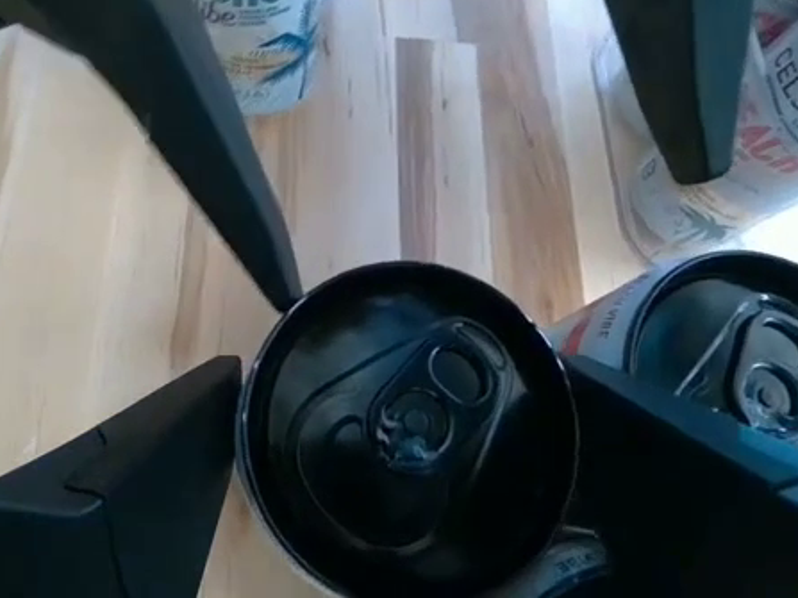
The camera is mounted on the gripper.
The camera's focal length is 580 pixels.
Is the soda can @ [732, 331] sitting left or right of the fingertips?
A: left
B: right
B
